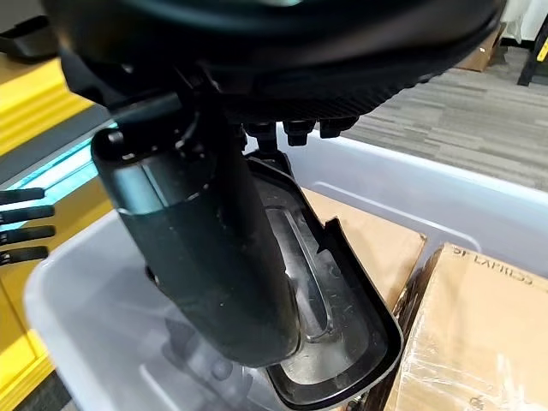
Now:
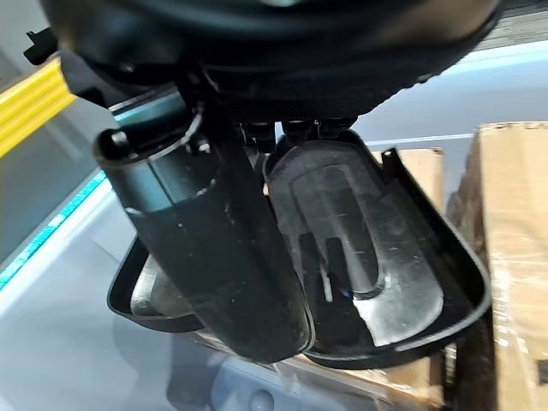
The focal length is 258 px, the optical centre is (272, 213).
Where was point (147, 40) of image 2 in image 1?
on the gripper
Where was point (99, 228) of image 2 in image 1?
hidden
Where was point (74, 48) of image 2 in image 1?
on the gripper
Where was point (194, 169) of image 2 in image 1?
on the gripper
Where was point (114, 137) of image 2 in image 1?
on the gripper
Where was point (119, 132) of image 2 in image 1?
on the gripper
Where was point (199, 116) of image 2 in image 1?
on the gripper
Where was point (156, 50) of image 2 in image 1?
on the gripper
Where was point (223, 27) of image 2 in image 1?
on the gripper
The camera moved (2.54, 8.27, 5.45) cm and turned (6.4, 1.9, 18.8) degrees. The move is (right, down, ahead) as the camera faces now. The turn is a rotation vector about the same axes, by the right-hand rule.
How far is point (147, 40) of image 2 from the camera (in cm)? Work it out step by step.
Match in image 1: it moves with the camera, so can't triangulate
Depth ≈ 4.5 cm
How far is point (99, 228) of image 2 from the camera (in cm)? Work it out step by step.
Match in image 1: hidden, so can't triangulate
Depth ≈ 27.1 cm
